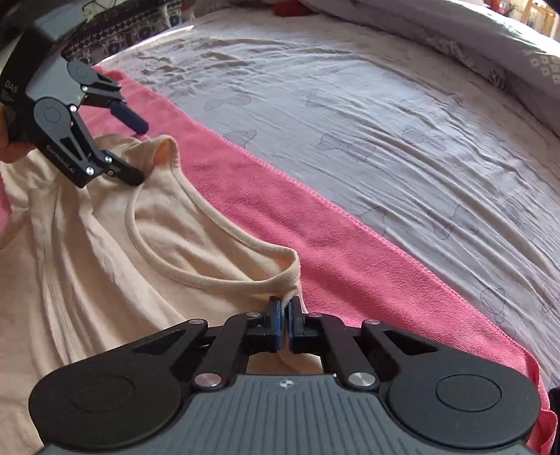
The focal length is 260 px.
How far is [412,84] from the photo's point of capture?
0.326 m

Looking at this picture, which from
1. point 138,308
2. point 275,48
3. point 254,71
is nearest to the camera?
point 138,308

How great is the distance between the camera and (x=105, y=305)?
0.147 metres

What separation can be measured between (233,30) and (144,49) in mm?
237

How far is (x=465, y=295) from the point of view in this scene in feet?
0.564

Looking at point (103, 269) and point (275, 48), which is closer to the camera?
point (103, 269)

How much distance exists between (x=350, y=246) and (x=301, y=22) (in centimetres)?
63.7

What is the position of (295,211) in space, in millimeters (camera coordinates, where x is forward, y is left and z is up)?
(206, -8, 23)

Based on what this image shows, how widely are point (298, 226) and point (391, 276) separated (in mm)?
80

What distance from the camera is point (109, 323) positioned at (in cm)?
14.2

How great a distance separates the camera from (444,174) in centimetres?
23.0

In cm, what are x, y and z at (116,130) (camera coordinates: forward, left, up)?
(26.9, 22.3, 14.5)

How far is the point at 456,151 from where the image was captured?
0.250 meters

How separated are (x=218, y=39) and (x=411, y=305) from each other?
58.1cm

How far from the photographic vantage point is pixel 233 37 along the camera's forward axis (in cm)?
43.0

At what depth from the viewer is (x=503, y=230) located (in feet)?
0.652

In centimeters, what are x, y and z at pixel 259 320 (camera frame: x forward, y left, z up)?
(10.0, 1.0, -3.1)

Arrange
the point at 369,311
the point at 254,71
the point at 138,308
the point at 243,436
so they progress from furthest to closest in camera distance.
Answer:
the point at 254,71
the point at 369,311
the point at 138,308
the point at 243,436

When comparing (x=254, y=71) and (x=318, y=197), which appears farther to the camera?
(x=254, y=71)

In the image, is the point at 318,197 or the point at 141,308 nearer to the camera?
the point at 141,308

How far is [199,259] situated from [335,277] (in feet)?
0.314

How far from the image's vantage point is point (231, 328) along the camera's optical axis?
0.285 ft

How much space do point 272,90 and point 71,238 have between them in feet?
0.947
